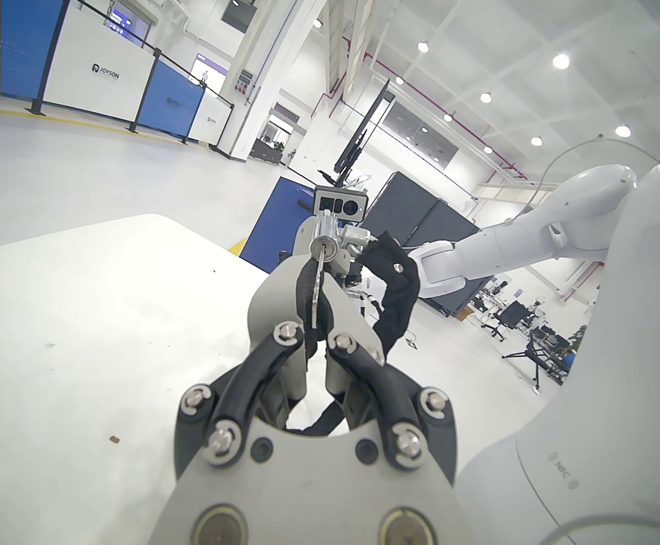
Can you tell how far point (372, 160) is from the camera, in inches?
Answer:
It's 280.2 in away.
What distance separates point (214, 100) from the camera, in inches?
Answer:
Looks like 188.8 in.
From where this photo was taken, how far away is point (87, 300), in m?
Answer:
The camera is 0.333 m from point (87, 300).
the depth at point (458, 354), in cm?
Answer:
355.8 cm or so.
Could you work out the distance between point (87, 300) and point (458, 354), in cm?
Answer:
Estimated: 418.2 cm.
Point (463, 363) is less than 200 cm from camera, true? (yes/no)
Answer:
no
